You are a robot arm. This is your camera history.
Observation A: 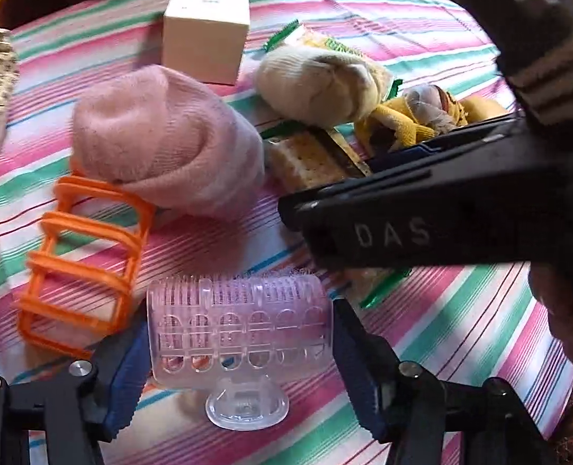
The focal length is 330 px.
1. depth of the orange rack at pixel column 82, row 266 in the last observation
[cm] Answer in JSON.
{"value_cm": 10.9}
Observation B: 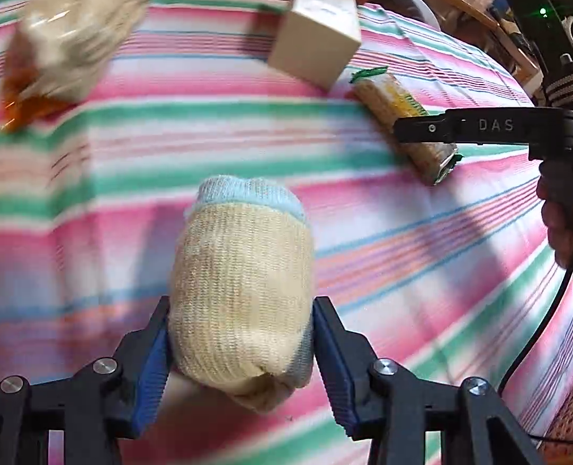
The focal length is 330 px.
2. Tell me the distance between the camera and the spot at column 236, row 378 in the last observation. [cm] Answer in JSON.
{"value_cm": 8.7}
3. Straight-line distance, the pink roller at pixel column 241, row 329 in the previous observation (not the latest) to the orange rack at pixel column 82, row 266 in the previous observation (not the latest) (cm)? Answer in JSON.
{"value_cm": 6.8}
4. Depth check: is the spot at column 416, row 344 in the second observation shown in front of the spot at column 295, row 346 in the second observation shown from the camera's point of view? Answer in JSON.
{"value": false}
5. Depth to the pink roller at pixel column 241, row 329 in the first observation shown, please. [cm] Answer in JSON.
{"value_cm": 10.8}
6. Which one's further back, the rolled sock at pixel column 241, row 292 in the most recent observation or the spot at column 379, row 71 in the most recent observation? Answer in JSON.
{"value": "spot at column 379, row 71 in the most recent observation"}
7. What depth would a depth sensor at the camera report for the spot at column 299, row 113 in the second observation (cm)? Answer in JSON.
{"value_cm": 19.6}
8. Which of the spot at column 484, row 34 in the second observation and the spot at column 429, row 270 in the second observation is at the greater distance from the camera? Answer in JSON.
{"value": "spot at column 484, row 34 in the second observation"}
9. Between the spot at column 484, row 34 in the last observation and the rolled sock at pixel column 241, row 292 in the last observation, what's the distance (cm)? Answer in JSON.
{"value_cm": 169.4}
